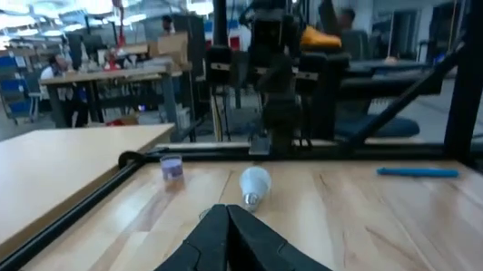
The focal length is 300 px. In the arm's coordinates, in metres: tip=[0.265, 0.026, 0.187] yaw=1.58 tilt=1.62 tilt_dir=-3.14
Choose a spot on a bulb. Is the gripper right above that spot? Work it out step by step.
Bulb: at (254, 179)
Spot straight below the gripper: below the picture
Error right in the picture ≈ 0.075 m
Error up in the picture ≈ 0.390 m
Picture right, in the arm's axes = (cos(yaw), sin(yaw)) = (cos(1.58), sin(1.58)) = (-0.009, 1.000)
Picture up, in the arm's axes = (-sin(yaw), cos(yaw)) = (-1.000, -0.009)
Move = error right × picture right + error up × picture up = 0.075 × (-0.009, 1.000) + 0.390 × (-1.000, -0.009) = (-0.391, 0.071) m
Target = tip + move = (0.265, 0.026) + (-0.391, 0.071) = (-0.126, 0.097) m
Length of the move = √((-0.391)² + 0.071²) = 0.397 m
Lined up (within 0.02 m)? 0.397 ≥ 0.02, so no
